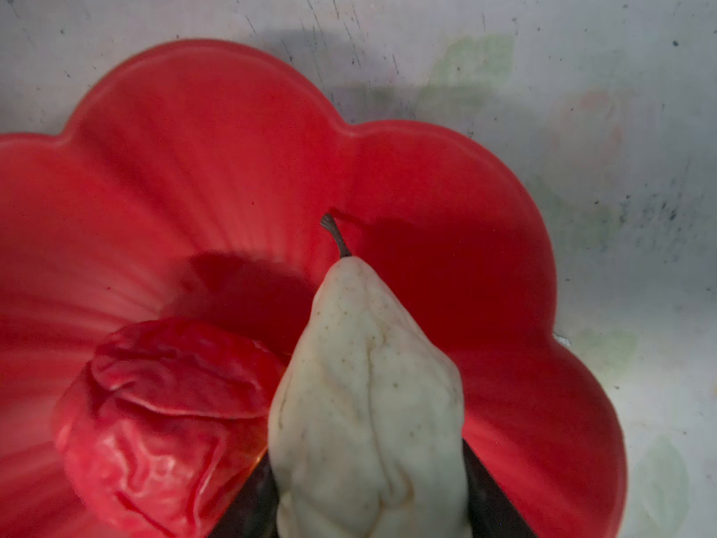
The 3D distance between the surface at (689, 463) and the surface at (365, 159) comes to 209 mm.
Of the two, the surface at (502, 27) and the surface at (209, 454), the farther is the surface at (502, 27).
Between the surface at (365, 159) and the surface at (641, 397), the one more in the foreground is the surface at (365, 159).
